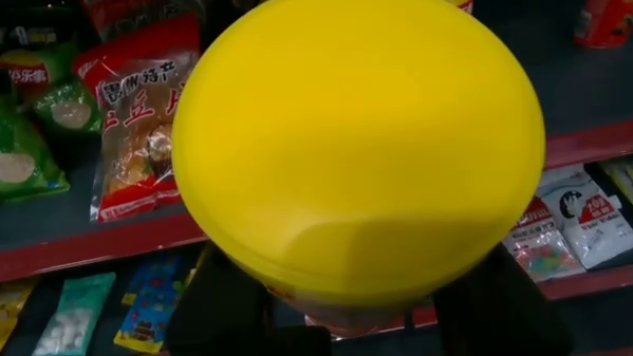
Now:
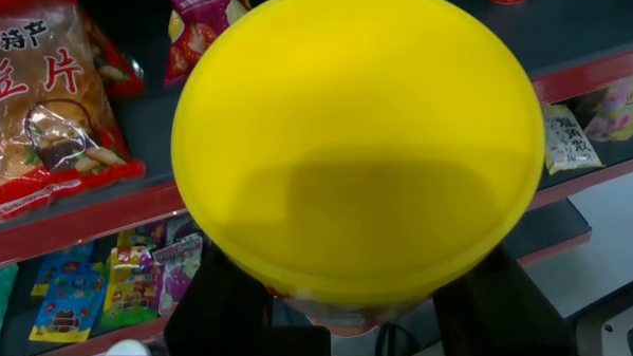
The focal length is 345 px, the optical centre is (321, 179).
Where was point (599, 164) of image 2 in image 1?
out of view
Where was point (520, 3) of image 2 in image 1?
[617, 46]
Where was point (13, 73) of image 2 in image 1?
[146, 100]
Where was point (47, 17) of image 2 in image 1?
[176, 59]
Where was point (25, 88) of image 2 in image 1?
[152, 112]
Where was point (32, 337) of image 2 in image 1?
[116, 340]
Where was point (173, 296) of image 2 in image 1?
hidden
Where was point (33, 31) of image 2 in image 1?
[165, 69]
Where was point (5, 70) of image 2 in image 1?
[141, 98]
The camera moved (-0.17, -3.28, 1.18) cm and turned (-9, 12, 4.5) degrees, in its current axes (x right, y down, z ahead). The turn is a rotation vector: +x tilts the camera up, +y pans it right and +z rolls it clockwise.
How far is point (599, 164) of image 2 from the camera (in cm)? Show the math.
In image 1: out of view, so can't triangulate
Depth by eye ≈ 81.9 cm
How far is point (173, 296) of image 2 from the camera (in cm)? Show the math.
In image 1: hidden, so can't triangulate
Depth by eye ≈ 69.5 cm
